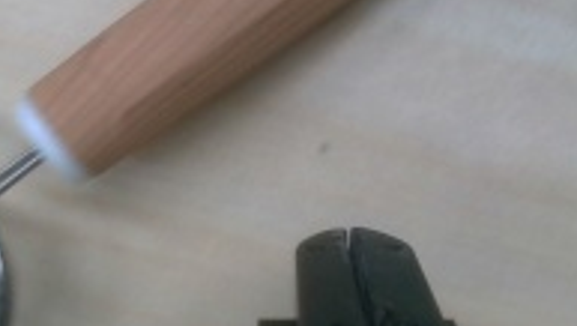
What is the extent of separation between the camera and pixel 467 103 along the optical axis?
143 mm

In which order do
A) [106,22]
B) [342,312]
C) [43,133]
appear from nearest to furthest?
[342,312] < [43,133] < [106,22]

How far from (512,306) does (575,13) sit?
0.064 meters

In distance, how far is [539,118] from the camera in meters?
0.142

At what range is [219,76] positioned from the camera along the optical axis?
0.446 feet

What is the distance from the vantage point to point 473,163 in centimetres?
14.2

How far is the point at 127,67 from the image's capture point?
0.132 meters

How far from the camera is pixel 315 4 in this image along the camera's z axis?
0.137 m

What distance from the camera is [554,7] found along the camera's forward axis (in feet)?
0.470

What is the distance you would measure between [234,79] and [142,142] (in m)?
0.023

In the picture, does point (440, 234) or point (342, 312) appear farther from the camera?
point (440, 234)

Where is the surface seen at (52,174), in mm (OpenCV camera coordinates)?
(-55, 3, 152)

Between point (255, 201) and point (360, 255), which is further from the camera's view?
point (255, 201)

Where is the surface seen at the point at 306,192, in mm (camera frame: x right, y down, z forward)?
(4, 7, 145)

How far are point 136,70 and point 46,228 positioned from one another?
47 millimetres

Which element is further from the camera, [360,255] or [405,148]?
[405,148]

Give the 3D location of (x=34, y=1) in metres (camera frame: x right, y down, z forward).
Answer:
(-0.059, -0.037, 0.155)

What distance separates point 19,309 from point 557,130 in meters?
0.129

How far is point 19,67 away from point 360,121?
0.263 ft

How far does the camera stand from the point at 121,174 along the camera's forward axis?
0.493 feet

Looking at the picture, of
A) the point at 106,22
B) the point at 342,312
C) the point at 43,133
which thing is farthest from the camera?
the point at 106,22

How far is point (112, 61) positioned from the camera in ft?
0.434

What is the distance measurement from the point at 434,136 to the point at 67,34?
0.087 metres
